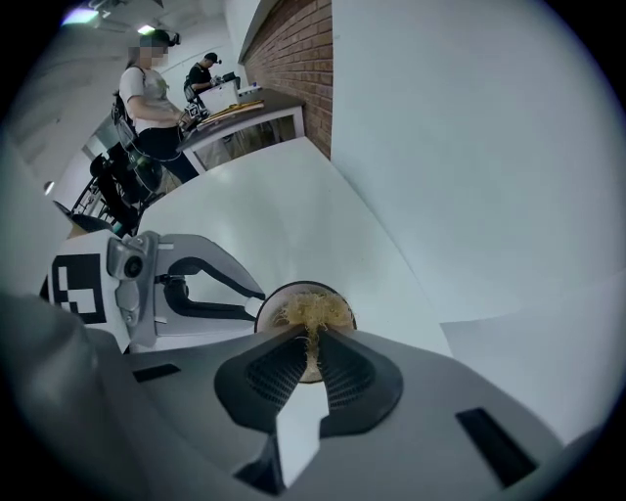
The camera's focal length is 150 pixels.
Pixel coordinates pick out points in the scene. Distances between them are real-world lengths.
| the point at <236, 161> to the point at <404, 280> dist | 49.4 cm. |
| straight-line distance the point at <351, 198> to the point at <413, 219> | 13.0 cm. |
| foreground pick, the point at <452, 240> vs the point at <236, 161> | The point at <452, 240>. |
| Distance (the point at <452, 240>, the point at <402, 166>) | 10.7 cm. |
